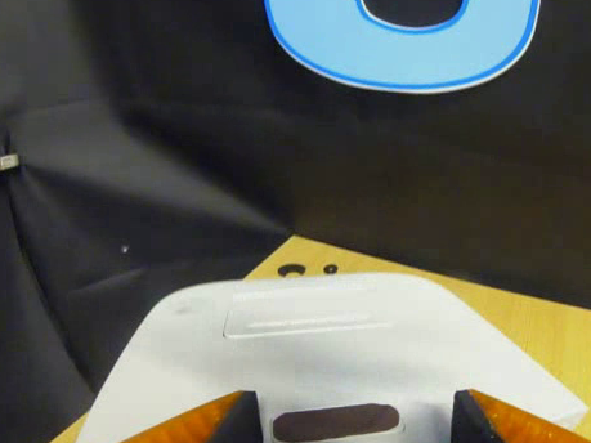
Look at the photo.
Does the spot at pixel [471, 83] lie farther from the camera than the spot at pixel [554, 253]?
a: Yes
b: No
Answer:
b
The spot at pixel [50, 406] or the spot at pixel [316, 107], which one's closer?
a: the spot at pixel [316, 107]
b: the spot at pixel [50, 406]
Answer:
a
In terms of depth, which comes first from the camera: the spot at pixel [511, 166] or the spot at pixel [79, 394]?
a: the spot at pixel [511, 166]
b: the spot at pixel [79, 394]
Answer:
a
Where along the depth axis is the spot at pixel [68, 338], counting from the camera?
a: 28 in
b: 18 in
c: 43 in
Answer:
a
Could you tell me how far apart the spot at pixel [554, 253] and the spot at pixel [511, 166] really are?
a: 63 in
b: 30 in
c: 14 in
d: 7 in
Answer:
d
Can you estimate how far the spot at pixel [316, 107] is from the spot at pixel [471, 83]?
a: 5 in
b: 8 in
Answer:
b
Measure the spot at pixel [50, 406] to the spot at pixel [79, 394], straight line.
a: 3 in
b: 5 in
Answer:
a
